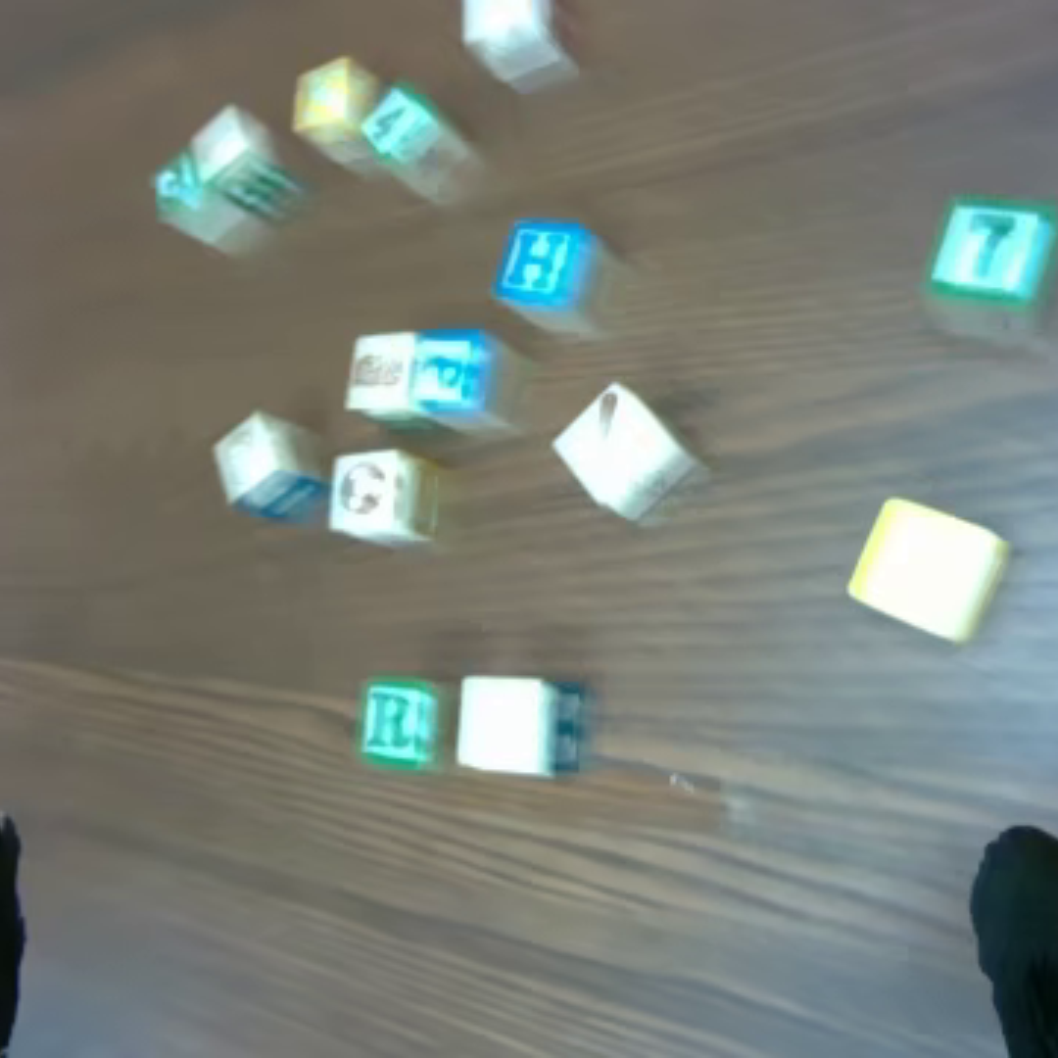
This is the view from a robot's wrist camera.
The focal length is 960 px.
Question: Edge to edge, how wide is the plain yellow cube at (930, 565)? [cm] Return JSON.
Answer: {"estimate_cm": 3}

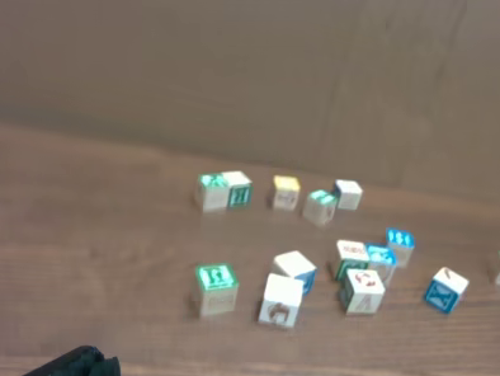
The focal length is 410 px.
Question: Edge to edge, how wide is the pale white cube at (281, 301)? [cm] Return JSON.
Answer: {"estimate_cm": 3}

